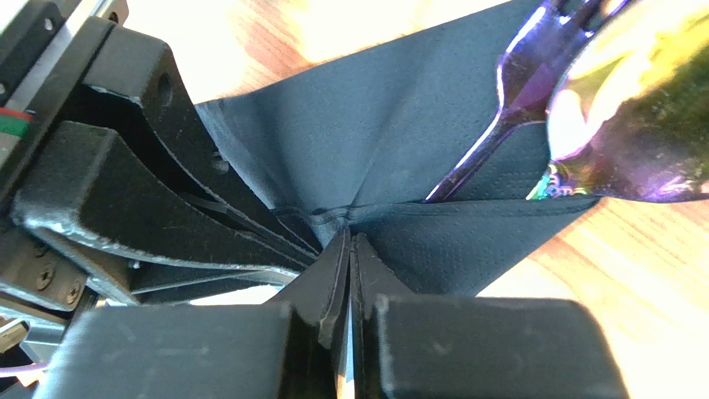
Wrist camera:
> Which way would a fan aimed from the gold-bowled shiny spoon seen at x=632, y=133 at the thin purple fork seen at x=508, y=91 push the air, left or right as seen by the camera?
Left
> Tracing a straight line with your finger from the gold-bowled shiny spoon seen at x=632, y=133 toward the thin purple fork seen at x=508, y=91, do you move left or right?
Left
